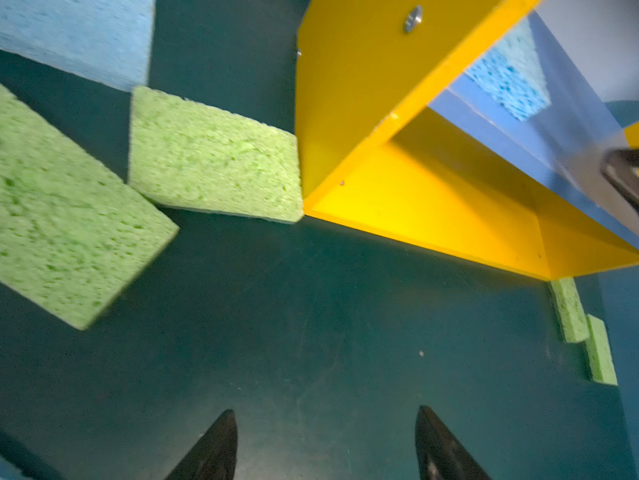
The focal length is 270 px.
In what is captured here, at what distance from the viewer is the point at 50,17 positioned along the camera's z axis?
0.578 ft

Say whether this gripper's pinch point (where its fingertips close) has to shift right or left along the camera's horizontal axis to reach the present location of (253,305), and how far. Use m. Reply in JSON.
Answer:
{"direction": "left", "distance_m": 0.050}

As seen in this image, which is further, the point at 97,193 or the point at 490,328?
the point at 490,328

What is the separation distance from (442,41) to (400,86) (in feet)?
0.078

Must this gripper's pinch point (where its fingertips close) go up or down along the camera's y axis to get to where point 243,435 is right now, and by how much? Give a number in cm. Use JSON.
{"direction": "down", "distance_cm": 6.2}

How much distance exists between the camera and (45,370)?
13.6 cm

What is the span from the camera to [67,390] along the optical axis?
13.7 centimetres

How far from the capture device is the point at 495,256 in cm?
37.9

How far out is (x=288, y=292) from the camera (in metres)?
0.215

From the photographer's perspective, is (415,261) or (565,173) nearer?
(565,173)

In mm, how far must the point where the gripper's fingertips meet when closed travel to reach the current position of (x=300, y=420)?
122

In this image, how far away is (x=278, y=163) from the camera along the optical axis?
22.3 cm

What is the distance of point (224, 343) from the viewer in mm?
181

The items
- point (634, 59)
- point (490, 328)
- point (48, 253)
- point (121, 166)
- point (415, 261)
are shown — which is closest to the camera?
point (48, 253)

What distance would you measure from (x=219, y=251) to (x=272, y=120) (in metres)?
0.125

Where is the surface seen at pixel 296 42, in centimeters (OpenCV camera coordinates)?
(-2.3, -18.6, 29.2)

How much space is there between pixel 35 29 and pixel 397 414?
359mm

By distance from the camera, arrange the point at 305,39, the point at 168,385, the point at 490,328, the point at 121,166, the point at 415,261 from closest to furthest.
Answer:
1. the point at 168,385
2. the point at 121,166
3. the point at 305,39
4. the point at 415,261
5. the point at 490,328

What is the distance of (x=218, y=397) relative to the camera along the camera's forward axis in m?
0.169

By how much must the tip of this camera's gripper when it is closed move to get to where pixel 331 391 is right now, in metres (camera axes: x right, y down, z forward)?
(0.009, 0.056, 0.119)

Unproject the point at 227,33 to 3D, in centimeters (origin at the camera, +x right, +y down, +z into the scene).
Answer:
(-7.9, -16.5, 25.0)

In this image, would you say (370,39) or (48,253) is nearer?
(48,253)

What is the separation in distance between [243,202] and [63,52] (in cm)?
12.9

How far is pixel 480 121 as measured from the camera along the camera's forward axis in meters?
0.144

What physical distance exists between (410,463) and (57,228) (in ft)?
0.991

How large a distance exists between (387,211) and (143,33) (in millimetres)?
237

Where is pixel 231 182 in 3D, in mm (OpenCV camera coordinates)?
(-63, -37, 196)
